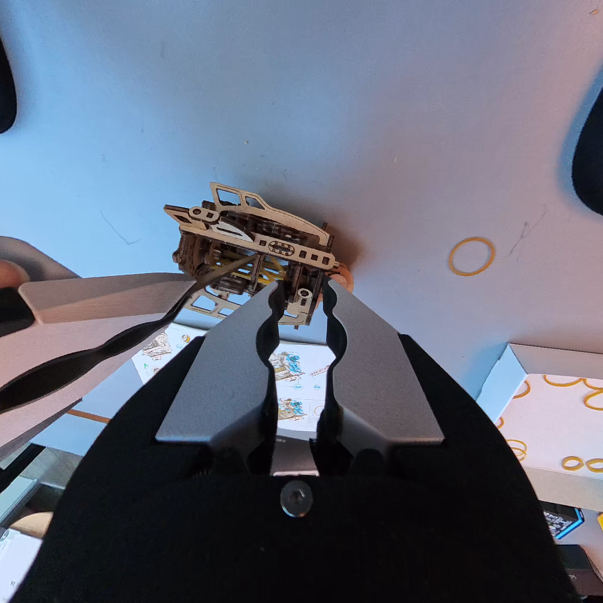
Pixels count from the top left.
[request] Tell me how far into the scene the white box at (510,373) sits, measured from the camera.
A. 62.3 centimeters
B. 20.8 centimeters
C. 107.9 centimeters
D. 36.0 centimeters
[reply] B. 20.8 centimeters
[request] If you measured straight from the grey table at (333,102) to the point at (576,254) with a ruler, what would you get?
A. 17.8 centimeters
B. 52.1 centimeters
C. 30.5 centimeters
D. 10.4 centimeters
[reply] A. 17.8 centimeters
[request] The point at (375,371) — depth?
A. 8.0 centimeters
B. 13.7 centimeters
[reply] A. 8.0 centimeters
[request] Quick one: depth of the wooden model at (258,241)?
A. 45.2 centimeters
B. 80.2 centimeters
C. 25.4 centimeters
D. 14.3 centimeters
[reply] D. 14.3 centimeters
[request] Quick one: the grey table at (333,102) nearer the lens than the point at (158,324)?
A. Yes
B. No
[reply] B. No
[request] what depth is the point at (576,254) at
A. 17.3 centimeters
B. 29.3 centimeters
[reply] A. 17.3 centimeters
